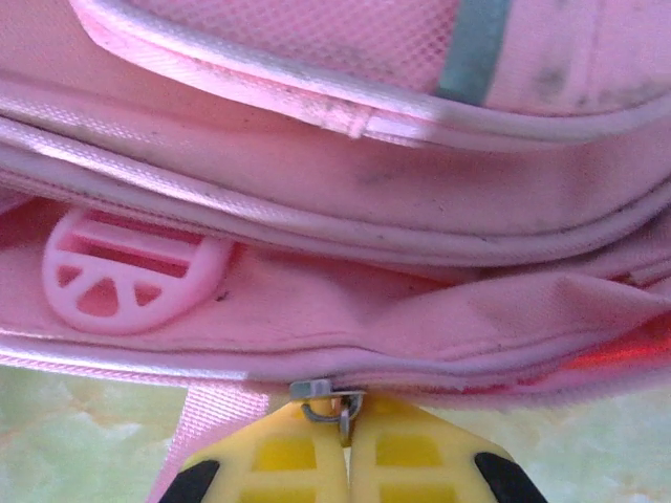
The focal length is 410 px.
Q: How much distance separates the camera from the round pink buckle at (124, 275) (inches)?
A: Depth: 3.1 in.
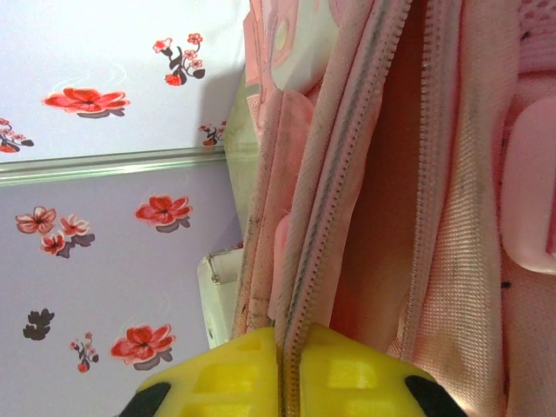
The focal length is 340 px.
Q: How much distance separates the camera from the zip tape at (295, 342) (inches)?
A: Depth: 3.0 in.
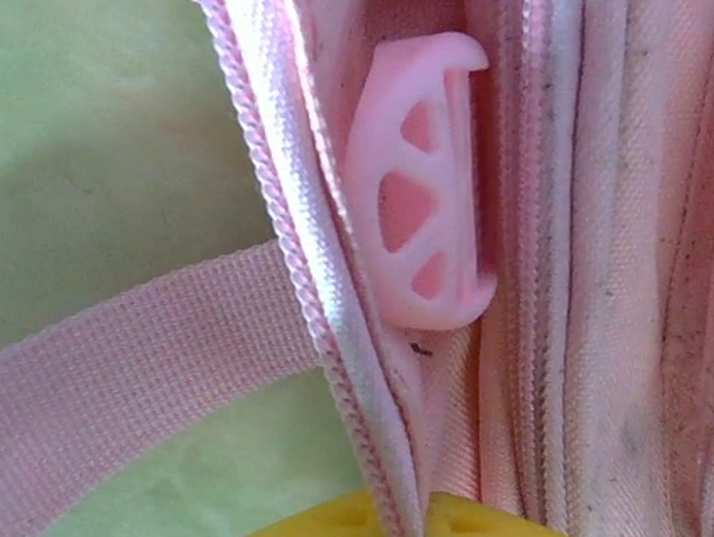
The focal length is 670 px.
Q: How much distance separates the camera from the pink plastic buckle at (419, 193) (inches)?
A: Depth: 3.2 in.
